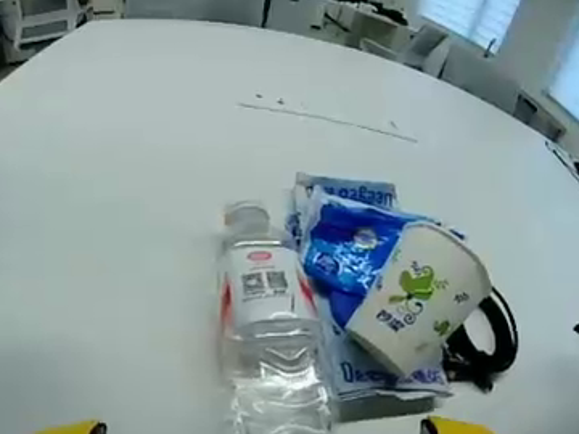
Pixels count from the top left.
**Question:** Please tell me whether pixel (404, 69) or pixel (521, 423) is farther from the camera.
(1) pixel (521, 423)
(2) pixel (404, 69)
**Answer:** 2

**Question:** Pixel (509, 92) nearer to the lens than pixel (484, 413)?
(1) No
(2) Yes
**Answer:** 1

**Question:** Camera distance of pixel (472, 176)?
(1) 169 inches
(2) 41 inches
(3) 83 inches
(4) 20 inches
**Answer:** 4

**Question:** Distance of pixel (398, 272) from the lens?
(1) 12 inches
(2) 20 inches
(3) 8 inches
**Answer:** 3

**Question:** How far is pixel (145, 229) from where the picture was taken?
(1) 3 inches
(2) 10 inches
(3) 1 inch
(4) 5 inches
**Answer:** 2

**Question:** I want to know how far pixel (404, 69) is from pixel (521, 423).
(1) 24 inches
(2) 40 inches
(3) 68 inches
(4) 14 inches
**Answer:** 2

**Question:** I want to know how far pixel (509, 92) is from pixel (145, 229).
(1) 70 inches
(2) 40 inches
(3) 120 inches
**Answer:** 1

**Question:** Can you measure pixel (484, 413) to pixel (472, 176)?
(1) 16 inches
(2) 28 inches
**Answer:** 1

